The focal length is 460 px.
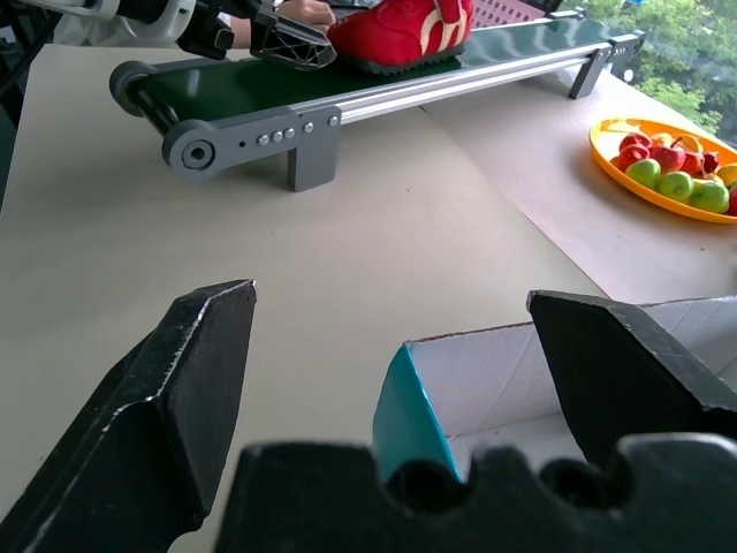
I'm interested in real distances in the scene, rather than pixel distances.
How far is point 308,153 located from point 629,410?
314mm

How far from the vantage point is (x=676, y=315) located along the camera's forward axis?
0.211 m

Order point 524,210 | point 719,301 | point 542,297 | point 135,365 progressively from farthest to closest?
point 524,210 > point 719,301 > point 542,297 > point 135,365

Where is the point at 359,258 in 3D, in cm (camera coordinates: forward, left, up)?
(31.7, 0.4, 1.1)

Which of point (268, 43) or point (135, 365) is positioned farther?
point (268, 43)

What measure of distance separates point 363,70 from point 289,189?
0.429ft

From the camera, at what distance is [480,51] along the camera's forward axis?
48.3cm

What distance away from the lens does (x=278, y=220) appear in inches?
13.07

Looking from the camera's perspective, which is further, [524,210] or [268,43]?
[524,210]

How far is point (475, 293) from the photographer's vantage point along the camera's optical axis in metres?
0.308

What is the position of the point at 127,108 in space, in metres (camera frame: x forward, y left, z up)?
(0.326, 0.174, 0.120)

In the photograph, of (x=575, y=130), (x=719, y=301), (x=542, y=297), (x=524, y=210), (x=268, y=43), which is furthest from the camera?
(x=575, y=130)

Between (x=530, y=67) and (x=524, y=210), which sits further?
(x=530, y=67)

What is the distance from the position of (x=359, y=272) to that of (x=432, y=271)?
5.2 centimetres

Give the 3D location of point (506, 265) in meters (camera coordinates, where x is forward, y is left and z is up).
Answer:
(0.337, -0.104, 0.006)

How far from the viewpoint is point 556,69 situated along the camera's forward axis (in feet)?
1.843

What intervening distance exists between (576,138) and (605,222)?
0.159 meters

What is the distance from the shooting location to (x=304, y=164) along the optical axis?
35.2cm

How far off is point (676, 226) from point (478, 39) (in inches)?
11.07

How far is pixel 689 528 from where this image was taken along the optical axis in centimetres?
4.1

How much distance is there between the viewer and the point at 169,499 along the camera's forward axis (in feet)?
0.205

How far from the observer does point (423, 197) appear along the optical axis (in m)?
0.383
